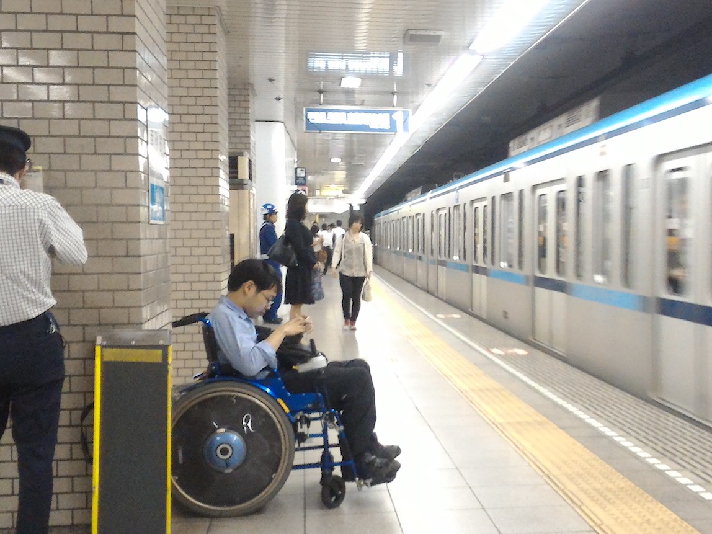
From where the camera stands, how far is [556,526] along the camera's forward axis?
3.88m

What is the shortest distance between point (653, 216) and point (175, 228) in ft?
16.4

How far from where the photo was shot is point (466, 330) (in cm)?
1184

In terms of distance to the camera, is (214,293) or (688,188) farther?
(214,293)

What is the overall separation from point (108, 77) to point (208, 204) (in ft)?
17.0

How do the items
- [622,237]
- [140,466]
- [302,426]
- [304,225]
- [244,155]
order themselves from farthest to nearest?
[244,155] > [304,225] > [622,237] > [302,426] > [140,466]

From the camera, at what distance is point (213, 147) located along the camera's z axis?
358 inches

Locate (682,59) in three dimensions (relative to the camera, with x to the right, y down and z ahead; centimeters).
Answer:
(514, -327, 1313)

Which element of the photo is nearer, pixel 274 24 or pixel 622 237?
pixel 622 237

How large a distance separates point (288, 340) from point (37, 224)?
4.90 feet

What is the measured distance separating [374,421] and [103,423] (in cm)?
134

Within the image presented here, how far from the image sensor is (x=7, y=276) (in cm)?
339

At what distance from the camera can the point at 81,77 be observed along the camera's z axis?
3.95m

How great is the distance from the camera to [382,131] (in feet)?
41.7

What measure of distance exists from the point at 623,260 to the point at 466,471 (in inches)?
106

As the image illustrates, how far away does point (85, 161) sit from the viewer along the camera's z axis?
3.95 m

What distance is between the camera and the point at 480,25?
9.40 meters

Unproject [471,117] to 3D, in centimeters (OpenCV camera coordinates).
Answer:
(277, -360, 2051)

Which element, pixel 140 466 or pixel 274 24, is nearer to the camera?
pixel 140 466

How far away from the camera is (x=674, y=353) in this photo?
579cm

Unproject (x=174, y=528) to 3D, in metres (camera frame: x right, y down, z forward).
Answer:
(-0.82, 1.20, 4.01)

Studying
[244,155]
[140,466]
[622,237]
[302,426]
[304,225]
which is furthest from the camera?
[244,155]

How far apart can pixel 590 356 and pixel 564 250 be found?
125cm
